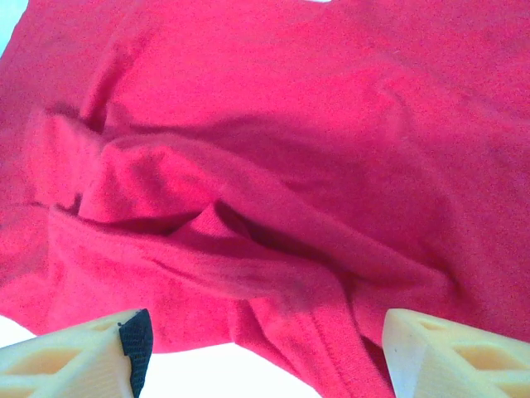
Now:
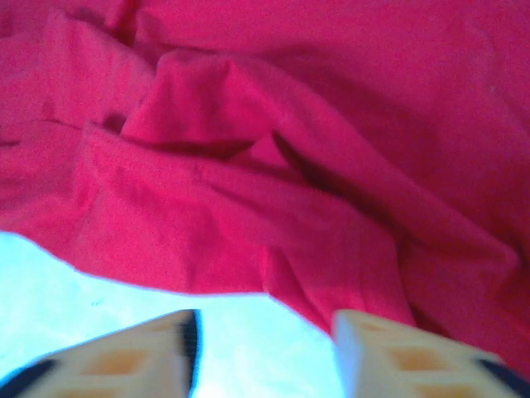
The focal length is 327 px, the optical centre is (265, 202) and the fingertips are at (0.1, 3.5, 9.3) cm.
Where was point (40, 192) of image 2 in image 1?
[21, 272]
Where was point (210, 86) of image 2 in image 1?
[150, 167]
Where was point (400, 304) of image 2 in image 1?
[354, 335]
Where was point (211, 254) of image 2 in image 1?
[179, 313]
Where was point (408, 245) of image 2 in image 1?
[353, 281]
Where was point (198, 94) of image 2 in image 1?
[140, 175]
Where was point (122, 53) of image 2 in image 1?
[87, 140]
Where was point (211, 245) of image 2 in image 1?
[178, 305]
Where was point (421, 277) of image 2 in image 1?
[367, 308]
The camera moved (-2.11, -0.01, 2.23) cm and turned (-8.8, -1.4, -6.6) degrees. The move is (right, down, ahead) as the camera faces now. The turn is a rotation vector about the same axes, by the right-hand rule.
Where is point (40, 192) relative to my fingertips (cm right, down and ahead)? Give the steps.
Same point in image 1: (21, 272)
Lens distortion: small
With the camera's turn undone = (21, 272) rotated by (8.8, 1.4, 6.6) degrees = (33, 193)
Parallax in x = 33 - 40 = -7 px, too small to triangulate
Estimated depth: about 21.8 cm
Right of the camera: about -15.2 cm
Down from the camera: about -0.7 cm
Offset = (right, down, depth) - fingertips = (-15.2, -0.7, 21.8) - (0.1, 3.5, 9.3) = (-15.3, -4.2, 12.5) cm
If I closed now, would that point be between the fingertips? no
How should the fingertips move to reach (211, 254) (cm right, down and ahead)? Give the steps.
Same point in image 1: (179, 313)
Lens distortion: small
With the camera's turn undone = (179, 313) rotated by (8.8, 1.4, 6.6) degrees = (182, 249)
Parallax in x = 182 - 211 = -29 px
Pixels from centre = 182 - 265 = -83 px
Depth = (focal length * move right - pixels from centre * move ahead) / parallax = (327 * (-2.11) - (-83) * 2.23) / (-29) = (-689.97 - (-185.09)) / (-29) = -504.88 / (-29) = 17.4 cm
Right of the camera = (x - centre x) * depth / focal length = (211 - 265) * 17.4 / 327 = -2.9 cm
Down from the camera = (y - centre y) * depth / focal length = (254 - 202) * 17.4 / 327 = 2.8 cm
Offset = (right, down, depth) - fingertips = (-2.9, 2.8, 17.4) - (0.1, 3.5, 9.3) = (-3.0, -0.7, 8.1) cm
If I closed now, would that point be between the fingertips? no
